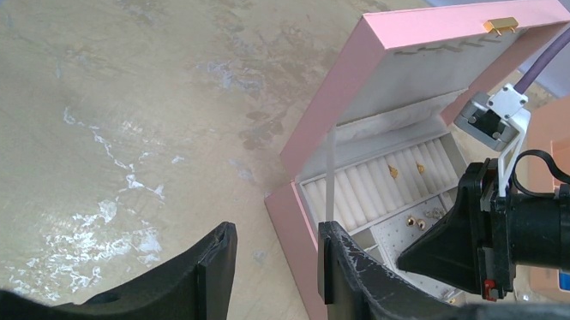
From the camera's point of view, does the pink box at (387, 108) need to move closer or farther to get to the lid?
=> closer
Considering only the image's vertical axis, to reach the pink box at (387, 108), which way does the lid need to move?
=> down
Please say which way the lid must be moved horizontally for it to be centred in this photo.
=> left
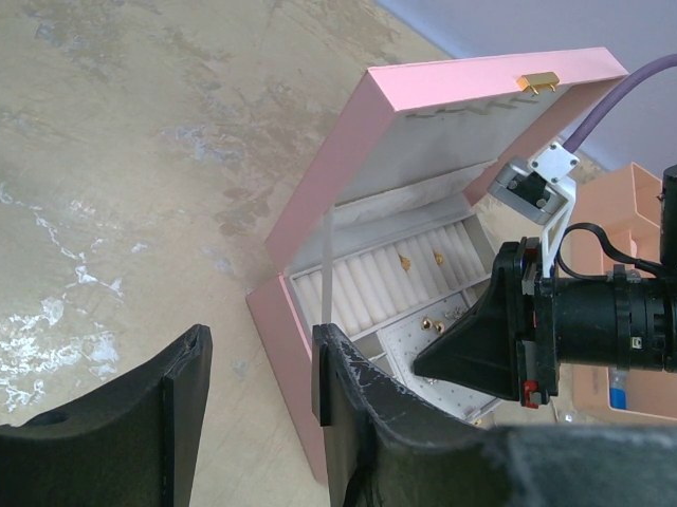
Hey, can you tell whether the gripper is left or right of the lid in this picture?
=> left
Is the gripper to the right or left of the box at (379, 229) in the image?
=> left
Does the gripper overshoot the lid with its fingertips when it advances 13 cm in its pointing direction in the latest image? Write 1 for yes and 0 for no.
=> 0
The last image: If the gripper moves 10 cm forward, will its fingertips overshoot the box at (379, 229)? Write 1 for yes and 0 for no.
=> 0
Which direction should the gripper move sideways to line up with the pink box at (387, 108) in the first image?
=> right
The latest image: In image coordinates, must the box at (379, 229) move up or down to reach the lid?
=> up
